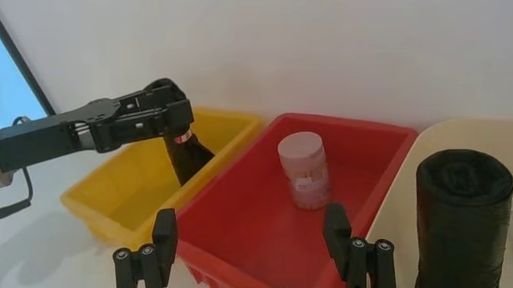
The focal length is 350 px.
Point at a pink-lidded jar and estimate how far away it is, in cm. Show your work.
Position in the image: (301, 150)
Edges: (297, 133), (312, 208)
Apparent size = sqrt((312 - 297)^2 + (208 - 133)^2) = 76 px
Real size: about 8.9 cm
Depth = focal length * real size / apparent size = 350 * 8.9 / 76 = 41.0 cm
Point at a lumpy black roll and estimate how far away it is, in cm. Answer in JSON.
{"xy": [465, 186], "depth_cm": 18.3}
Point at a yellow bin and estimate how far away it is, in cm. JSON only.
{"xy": [119, 200], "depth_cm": 53.0}
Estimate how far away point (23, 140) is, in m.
0.302
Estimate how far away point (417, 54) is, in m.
0.349
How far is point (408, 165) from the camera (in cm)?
32.9
